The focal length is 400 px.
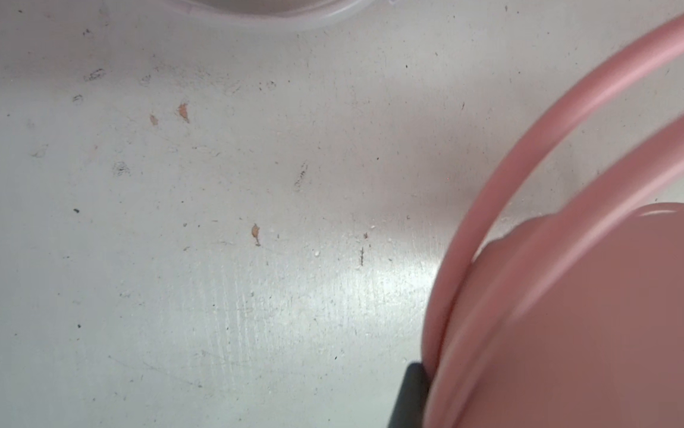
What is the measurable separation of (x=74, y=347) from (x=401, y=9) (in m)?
0.22

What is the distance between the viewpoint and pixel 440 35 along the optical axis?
205 mm

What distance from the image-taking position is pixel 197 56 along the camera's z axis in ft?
0.64

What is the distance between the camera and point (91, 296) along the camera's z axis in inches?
8.60

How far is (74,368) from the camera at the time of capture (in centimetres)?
22.7

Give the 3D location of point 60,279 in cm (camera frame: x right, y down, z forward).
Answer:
(-12.0, 2.5, 21.5)

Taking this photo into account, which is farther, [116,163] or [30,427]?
[30,427]

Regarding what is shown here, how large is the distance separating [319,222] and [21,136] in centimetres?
12.7

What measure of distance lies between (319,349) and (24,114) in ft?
0.55

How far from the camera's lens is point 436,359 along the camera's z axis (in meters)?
0.08

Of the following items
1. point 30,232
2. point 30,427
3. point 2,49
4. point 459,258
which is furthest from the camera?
point 30,427

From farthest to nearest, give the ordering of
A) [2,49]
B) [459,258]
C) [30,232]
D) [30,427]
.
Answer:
[30,427] > [30,232] > [2,49] > [459,258]

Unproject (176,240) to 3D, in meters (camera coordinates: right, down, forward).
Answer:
(-0.075, 0.010, 0.217)

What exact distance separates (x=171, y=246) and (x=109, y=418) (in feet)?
0.28

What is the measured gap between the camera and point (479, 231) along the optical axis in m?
0.07

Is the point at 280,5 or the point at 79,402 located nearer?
the point at 280,5

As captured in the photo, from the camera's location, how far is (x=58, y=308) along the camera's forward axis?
0.716 ft

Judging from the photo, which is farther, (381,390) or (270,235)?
(381,390)

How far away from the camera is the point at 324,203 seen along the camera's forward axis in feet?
0.73

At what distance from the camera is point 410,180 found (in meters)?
0.23

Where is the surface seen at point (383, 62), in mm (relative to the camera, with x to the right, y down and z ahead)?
(22, -75, 205)

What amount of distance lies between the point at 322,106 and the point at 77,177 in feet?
0.35

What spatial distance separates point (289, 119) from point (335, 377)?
0.14m
